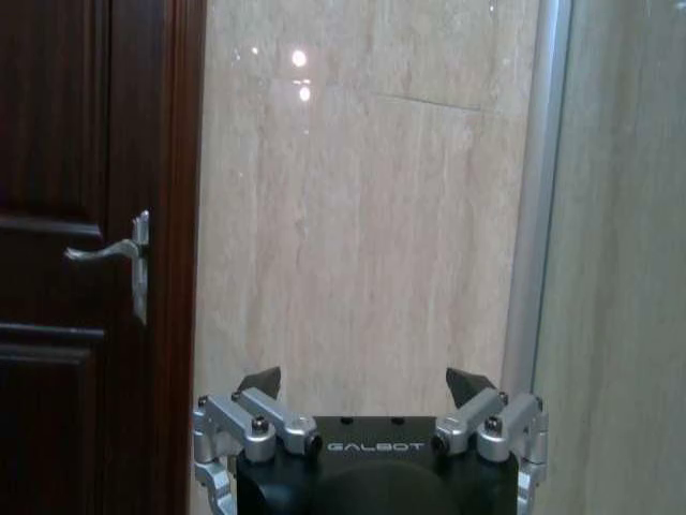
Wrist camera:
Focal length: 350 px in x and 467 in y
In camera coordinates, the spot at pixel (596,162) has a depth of 55.4 centimeters.
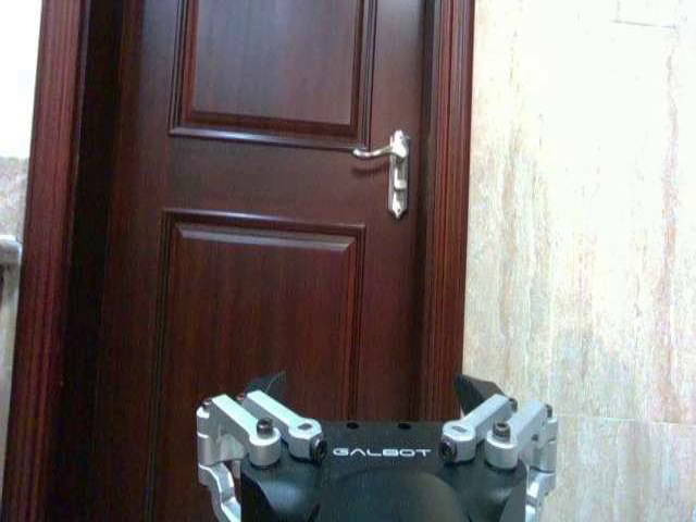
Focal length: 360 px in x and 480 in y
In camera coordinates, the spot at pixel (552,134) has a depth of 69.6 centimeters.
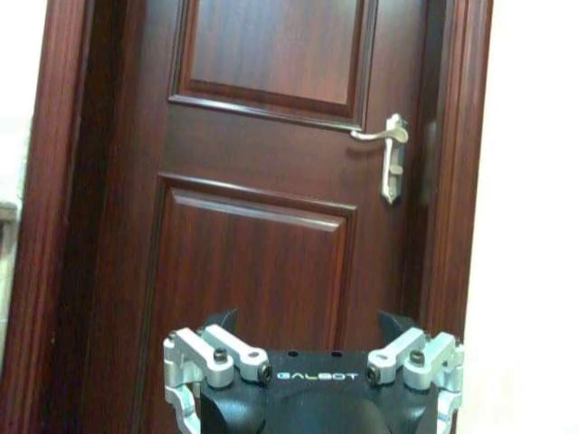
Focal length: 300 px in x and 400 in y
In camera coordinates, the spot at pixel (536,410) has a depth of 52.2 centimeters.
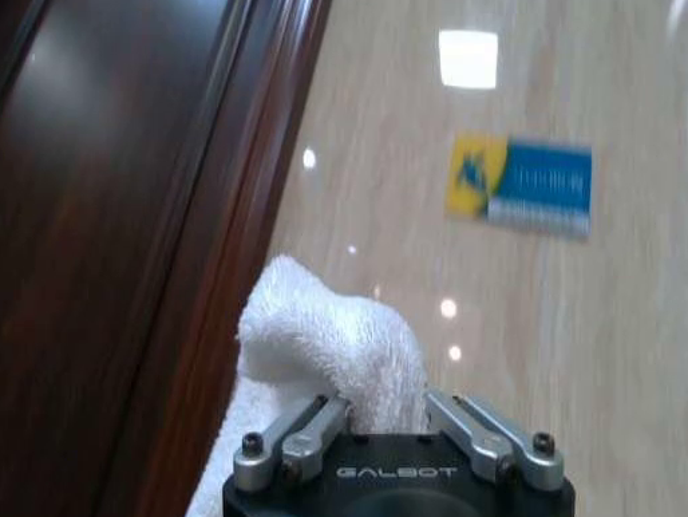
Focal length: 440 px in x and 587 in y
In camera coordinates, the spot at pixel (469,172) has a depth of 38.4 centimeters.
